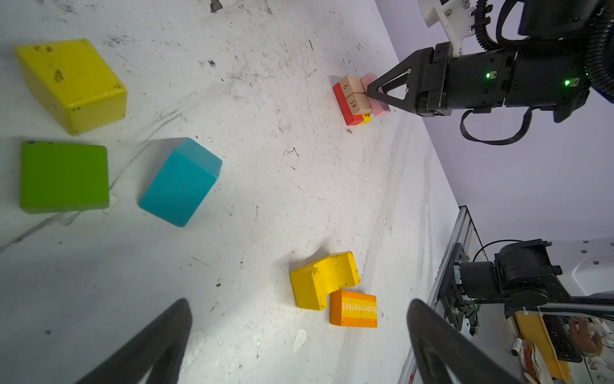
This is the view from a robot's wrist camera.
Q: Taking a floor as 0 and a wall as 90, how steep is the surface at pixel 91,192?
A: About 3°
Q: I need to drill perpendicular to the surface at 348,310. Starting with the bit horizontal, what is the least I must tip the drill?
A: About 89°
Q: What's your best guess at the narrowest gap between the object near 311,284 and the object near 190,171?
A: About 3.6 inches
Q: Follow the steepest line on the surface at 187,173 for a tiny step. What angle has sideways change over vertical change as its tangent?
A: About 47°
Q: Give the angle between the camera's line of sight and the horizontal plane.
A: About 44°
